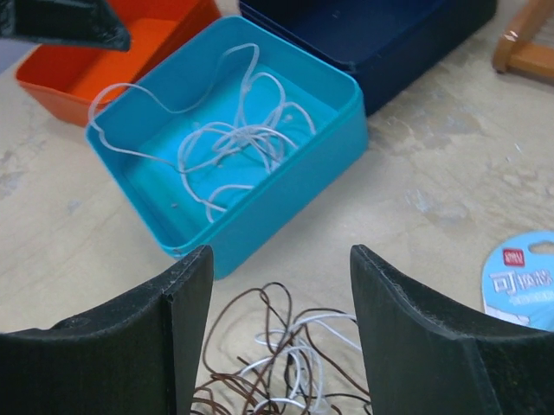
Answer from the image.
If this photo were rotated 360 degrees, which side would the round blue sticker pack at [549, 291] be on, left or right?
right
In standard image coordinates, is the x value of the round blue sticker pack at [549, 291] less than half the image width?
no
